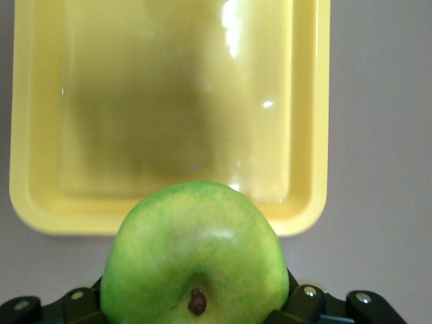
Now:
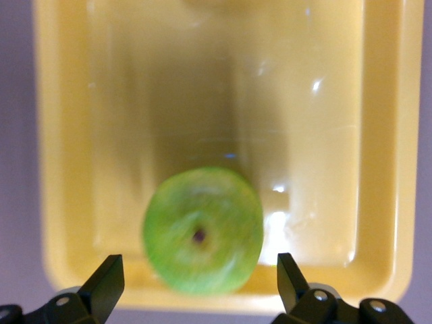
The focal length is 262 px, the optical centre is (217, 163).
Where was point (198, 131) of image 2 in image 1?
[159, 87]
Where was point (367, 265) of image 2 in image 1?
[296, 197]
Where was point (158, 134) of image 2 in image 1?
[124, 88]
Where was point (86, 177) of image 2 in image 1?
[54, 122]
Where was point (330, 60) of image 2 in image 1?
[266, 35]
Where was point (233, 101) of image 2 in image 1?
[189, 63]
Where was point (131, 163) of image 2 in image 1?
[97, 112]
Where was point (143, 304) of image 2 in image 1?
[104, 232]
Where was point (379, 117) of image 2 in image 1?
[302, 79]
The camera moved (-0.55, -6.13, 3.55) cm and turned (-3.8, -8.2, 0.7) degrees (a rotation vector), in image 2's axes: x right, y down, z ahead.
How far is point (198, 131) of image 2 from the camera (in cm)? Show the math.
Match in image 1: (159, 87)
Lens distortion: small
Without the rotation = (159, 87) rotated by (3.8, 8.2, -0.7) degrees = (196, 70)
Disparity in y = 70 − 131 = -61 px
Pixels from centre = 70 − 163 = -93 px
Depth = (focal length × move down − pixels from centre × move ahead) ÷ disparity = (262 × (-6.13) − (-93) × 3.55) ÷ (-61) = (-1606.06 − (-330.15)) ÷ (-61) = -1275.91 ÷ (-61) = 20.9 cm
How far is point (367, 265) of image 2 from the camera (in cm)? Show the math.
Match in image 1: (296, 197)
Lens distortion: small
Without the rotation = (296, 197) rotated by (3.8, 8.2, -0.7) degrees = (339, 180)
Disparity in y = 180 − 265 = -85 px
Pixels from centre = 180 − 163 = 17 px
Depth = (focal length × move down − pixels from centre × move ahead) ÷ disparity = (262 × (-6.13) − 17 × 3.55) ÷ (-85) = (-1606.06 − 60.35) ÷ (-85) = -1666.41 ÷ (-85) = 19.6 cm
